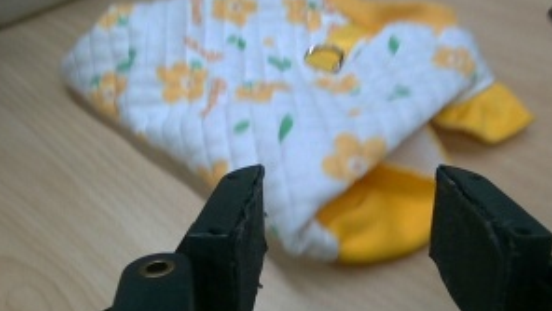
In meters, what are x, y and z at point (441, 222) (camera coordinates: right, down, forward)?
(0.039, 0.016, 0.093)

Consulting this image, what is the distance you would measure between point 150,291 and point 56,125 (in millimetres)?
209

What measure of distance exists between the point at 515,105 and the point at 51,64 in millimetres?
291

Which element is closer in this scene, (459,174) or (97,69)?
(459,174)

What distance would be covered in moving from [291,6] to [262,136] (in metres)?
0.135

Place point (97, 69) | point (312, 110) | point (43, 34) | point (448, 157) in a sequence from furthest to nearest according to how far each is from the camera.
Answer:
1. point (43, 34)
2. point (97, 69)
3. point (448, 157)
4. point (312, 110)

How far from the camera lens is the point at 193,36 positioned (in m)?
0.245

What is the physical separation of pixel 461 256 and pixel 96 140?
0.671ft

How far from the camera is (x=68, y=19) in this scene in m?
0.322

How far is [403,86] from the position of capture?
0.198 m

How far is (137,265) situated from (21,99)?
234 mm

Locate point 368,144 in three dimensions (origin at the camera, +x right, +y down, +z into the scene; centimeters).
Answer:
(3.9, -0.5, 16.8)

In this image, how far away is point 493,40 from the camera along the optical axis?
27.8cm

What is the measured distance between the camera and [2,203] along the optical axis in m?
0.206

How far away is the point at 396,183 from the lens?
0.177 m

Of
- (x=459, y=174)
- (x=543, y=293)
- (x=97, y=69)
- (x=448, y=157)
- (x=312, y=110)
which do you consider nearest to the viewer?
(x=543, y=293)

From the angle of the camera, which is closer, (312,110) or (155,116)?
(312,110)

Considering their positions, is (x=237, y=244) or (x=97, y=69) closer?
(x=237, y=244)

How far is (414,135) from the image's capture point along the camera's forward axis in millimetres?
193

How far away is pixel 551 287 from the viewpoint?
2.52 inches

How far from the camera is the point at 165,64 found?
22.9 centimetres

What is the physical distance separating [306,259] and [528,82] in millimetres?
187

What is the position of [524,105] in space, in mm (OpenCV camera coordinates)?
(149, -30, 231)
